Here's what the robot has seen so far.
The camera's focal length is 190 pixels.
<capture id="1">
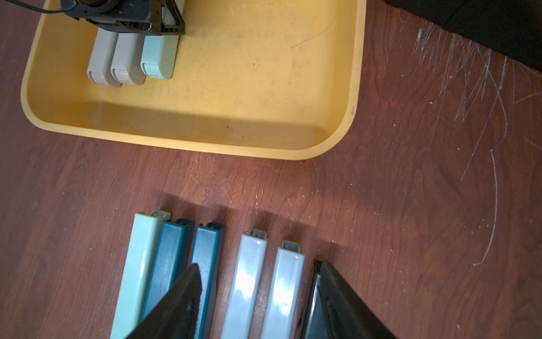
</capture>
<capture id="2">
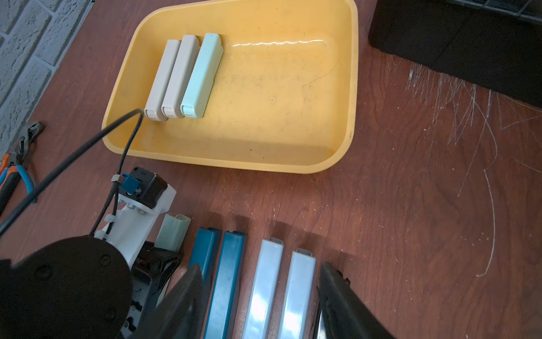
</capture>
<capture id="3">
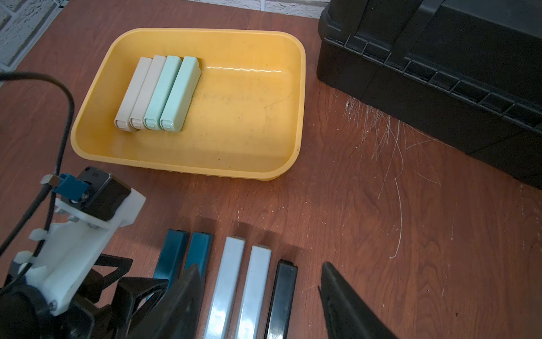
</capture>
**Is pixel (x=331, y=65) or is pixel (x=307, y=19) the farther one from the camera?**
Pixel (x=307, y=19).

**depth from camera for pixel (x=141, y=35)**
About 14.0 in.

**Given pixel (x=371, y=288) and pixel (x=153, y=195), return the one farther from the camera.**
Pixel (x=153, y=195).

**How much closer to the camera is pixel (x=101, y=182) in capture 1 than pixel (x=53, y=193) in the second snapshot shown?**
3.9 in.

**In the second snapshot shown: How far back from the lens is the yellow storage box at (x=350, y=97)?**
About 8.2 in.

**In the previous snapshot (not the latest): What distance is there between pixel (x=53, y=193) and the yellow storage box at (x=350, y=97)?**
About 20.5 in.

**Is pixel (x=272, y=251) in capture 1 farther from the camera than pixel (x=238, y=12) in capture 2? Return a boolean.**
False

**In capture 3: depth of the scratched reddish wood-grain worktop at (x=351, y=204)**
About 11.9 in.

